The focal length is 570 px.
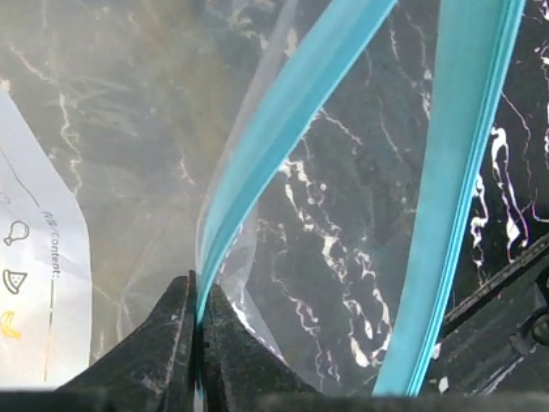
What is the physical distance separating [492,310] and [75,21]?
38.2 cm

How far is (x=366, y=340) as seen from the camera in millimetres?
406

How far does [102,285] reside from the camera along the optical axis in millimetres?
300

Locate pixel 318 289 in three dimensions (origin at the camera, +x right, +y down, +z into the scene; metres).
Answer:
(0.028, 0.056, 0.380)

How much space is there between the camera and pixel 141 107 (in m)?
0.31

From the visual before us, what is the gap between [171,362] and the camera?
8.8 cm

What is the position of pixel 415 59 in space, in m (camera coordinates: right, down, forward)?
(0.097, -0.103, 0.414)

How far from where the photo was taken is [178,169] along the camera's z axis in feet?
1.05

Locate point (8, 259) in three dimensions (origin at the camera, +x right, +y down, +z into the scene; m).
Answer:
(-0.133, 0.027, 0.268)

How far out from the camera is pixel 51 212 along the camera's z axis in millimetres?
282

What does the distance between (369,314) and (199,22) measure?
226 mm

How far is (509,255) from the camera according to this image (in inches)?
18.97

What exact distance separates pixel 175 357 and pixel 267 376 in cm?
1.7

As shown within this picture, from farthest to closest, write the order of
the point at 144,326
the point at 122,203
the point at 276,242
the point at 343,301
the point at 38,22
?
the point at 343,301 → the point at 276,242 → the point at 122,203 → the point at 38,22 → the point at 144,326

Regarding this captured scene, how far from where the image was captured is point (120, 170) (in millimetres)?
303

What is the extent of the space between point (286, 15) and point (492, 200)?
0.748 ft

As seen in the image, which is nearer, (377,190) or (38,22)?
(38,22)

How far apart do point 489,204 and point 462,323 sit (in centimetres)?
9.6

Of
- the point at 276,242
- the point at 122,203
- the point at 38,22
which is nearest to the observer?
the point at 38,22

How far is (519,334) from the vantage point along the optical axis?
0.50 m

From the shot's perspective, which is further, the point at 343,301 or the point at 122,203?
the point at 343,301

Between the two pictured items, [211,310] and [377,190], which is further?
[377,190]

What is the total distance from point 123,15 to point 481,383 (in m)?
0.39
